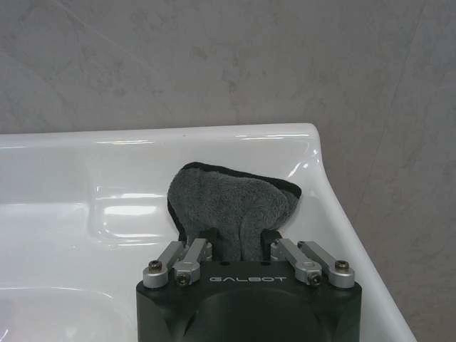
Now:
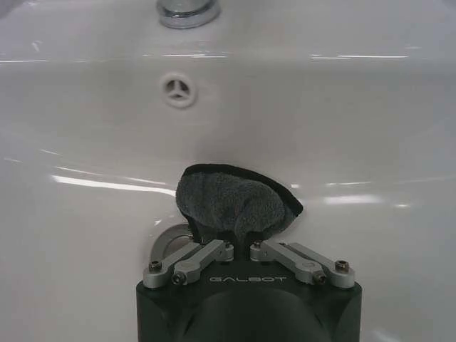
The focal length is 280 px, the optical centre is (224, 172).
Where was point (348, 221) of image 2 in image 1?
out of view
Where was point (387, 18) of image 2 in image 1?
[19, 261]
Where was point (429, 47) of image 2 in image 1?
[35, 289]
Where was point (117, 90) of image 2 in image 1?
out of view
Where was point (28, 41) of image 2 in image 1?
out of view
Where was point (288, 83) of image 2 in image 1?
out of view
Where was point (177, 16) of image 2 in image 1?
out of view
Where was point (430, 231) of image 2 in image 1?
out of view
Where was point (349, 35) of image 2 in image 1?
out of view
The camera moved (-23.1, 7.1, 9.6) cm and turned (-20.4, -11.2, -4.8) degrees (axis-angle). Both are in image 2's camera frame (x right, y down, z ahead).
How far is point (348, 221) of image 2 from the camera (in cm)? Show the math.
In image 1: out of view, so can't triangulate
Depth ~ 21.9 cm
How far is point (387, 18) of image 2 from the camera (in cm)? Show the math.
In image 1: (19, 261)
Lens distortion: small
Without the rotation = (19, 261) rotated by (20.4, 11.2, 4.8) degrees = (97, 142)
Disparity in x = 97 - 387 = -290 px
Pixels from centre = 97 - 224 = -127 px
Depth = (focal length * move right - pixels from centre * move ahead) / disparity = (280 * (-23.1) - (-127) * 9.6) / (-290) = (-6468 - (-1219.2)) / (-290) = -5248.8 / (-290) = 18.1 cm
